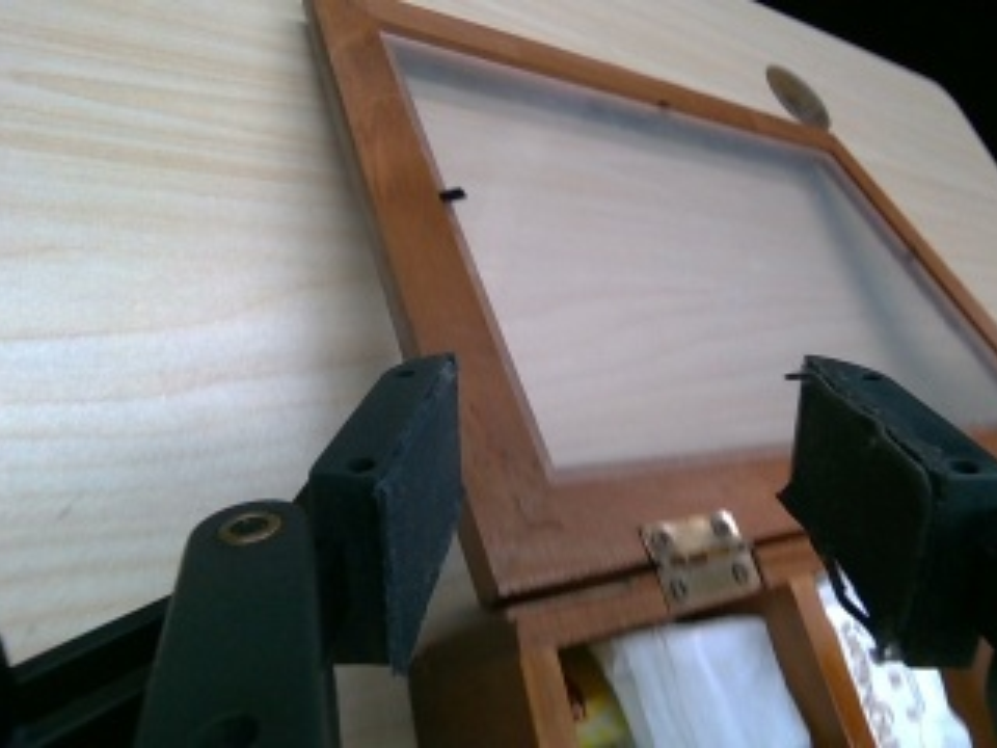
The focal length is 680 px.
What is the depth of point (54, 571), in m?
0.118
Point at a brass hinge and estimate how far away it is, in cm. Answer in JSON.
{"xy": [699, 550], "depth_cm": 13.0}
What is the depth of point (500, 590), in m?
0.107
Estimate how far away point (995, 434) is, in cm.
22.2
